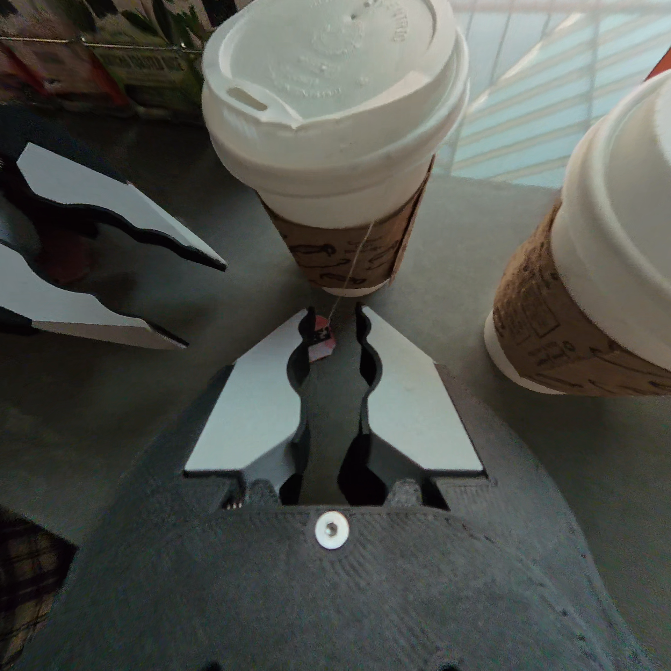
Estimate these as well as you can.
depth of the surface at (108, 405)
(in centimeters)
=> 18.5 centimeters.
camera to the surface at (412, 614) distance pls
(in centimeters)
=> 4.1 centimeters.
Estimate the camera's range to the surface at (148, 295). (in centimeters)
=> 20.9 centimeters.
